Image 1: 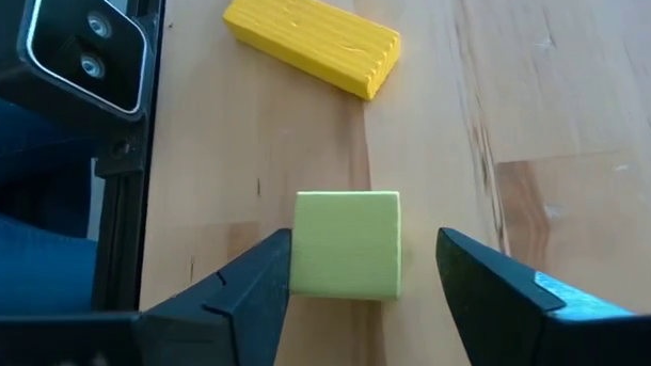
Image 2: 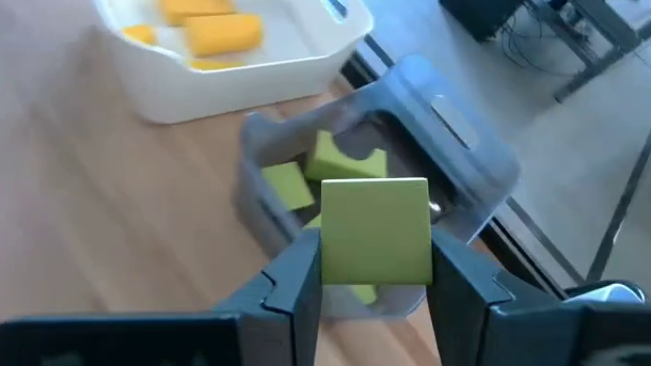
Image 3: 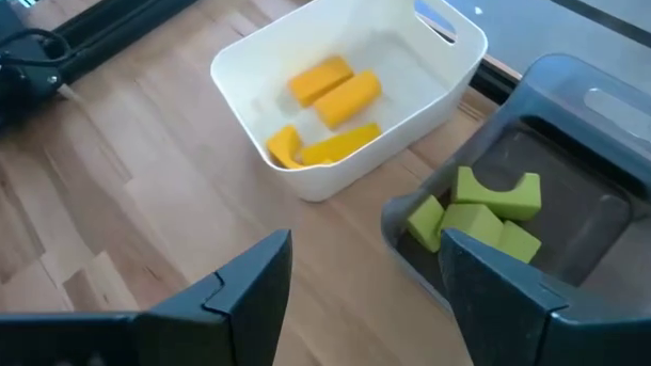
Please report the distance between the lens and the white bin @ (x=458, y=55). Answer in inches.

11.6

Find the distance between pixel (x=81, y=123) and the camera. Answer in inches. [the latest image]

15.3

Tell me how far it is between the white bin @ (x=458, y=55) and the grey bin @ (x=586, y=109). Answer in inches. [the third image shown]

4.2

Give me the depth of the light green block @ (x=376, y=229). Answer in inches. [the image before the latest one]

3.8

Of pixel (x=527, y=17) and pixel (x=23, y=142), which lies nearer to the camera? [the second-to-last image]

pixel (x=23, y=142)

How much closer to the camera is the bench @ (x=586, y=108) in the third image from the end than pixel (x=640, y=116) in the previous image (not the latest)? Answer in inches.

108.9

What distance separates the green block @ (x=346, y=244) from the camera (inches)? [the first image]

3.7

